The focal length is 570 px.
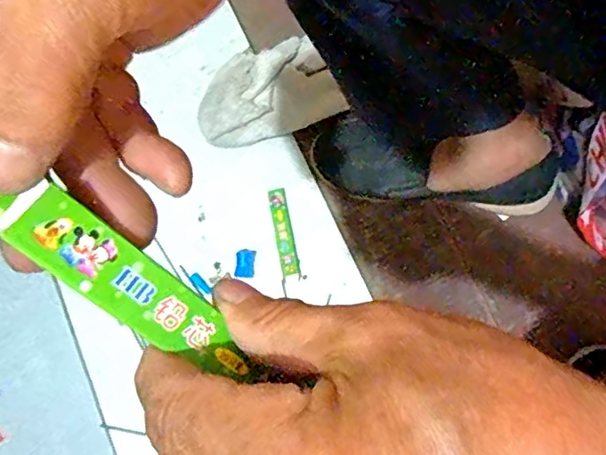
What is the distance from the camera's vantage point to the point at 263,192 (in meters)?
0.677

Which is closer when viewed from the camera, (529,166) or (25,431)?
(529,166)

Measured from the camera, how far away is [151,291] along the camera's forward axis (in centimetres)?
17.0

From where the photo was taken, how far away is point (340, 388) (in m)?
0.135

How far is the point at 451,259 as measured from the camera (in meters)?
0.648

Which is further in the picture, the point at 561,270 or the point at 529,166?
the point at 561,270

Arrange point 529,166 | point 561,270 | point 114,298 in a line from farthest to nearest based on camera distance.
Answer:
1. point 561,270
2. point 529,166
3. point 114,298

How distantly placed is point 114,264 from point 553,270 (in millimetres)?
570

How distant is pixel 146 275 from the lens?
6.69 inches

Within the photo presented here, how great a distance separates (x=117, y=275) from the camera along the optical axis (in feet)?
0.543

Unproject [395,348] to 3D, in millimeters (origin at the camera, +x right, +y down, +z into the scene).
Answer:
(23, 30, 142)

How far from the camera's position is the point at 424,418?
5.00 inches

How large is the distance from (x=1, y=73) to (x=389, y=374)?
4.46 inches

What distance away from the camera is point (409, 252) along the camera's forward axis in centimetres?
65.1

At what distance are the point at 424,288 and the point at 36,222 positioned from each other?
0.534 m

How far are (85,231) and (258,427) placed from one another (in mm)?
72

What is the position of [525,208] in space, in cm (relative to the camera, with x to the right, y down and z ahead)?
(24.6, -2.1, 61.1)

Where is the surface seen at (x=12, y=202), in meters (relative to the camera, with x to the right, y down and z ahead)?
(-0.073, -0.007, 0.157)

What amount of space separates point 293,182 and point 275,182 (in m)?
0.021

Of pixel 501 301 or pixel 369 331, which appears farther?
pixel 501 301

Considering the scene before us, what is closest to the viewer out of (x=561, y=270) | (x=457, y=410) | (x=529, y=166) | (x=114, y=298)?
(x=457, y=410)

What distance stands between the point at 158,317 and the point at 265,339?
3.1 centimetres

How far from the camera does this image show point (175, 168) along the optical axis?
0.619 feet
